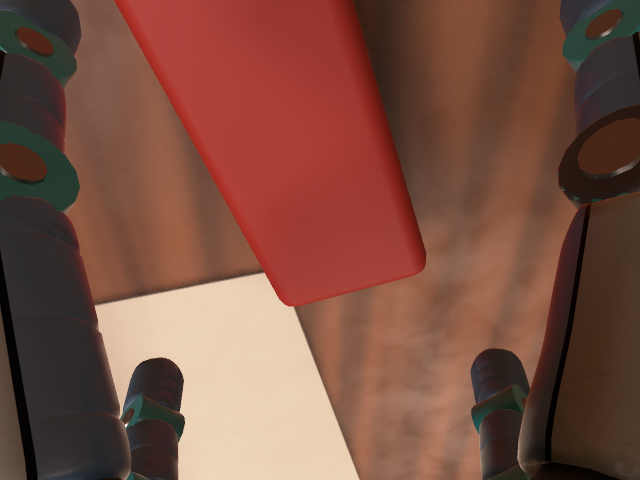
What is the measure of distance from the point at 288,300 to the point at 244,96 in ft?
0.312

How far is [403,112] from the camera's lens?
0.728 feet

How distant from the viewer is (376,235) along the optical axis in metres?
0.206

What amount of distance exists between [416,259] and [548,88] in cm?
9.2

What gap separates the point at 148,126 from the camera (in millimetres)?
224

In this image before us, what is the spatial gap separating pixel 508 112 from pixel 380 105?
0.252ft

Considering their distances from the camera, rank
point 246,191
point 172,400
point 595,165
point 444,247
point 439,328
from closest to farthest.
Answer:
point 595,165 → point 172,400 → point 246,191 → point 444,247 → point 439,328

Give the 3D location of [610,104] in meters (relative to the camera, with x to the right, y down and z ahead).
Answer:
(0.038, -0.018, 0.066)

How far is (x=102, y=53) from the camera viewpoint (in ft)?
0.673

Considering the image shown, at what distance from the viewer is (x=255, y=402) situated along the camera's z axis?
0.340 m

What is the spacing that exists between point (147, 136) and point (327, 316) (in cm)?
14.0

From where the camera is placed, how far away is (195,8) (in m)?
0.154

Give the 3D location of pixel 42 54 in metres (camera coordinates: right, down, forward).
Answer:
(-0.042, -0.028, 0.078)

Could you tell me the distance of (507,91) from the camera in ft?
0.711

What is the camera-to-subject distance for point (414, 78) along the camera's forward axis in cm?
21.3

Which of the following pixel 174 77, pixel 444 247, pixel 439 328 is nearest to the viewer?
pixel 174 77

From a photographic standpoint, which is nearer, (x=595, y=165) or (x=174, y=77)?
(x=595, y=165)

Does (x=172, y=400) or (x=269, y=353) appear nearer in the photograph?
(x=172, y=400)

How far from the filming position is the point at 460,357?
32.0 centimetres

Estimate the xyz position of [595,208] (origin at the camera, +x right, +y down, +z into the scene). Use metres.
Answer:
(0.031, -0.004, 0.058)

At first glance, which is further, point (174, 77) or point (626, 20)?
point (174, 77)

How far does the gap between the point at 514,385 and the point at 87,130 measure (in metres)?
0.199
